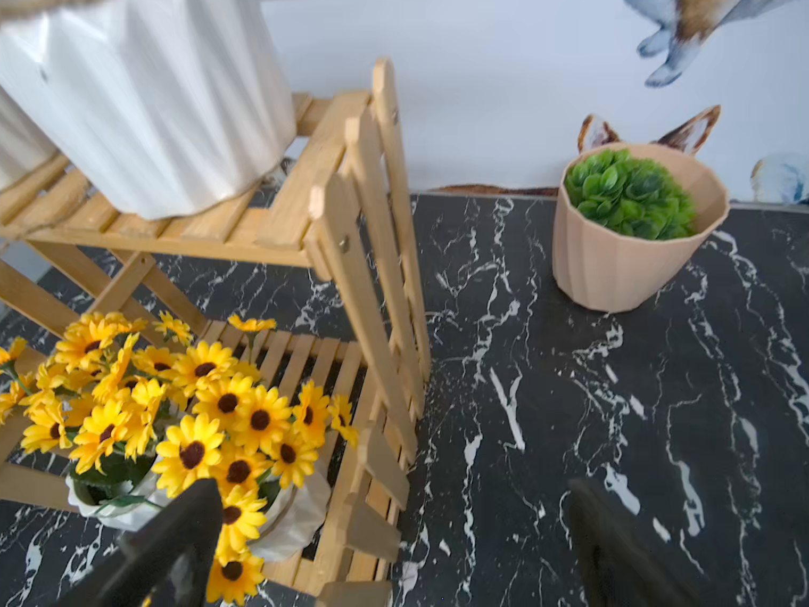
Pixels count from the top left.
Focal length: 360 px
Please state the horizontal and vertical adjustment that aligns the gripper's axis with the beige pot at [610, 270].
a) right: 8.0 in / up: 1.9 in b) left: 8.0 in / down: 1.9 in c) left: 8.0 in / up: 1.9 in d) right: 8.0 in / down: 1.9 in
d

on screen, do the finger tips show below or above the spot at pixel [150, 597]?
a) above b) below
a

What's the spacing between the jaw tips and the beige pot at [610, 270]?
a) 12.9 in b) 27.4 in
a

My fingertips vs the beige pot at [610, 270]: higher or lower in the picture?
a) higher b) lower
b

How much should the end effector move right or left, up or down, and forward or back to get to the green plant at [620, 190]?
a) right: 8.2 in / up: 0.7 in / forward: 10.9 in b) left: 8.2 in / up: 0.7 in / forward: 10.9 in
a

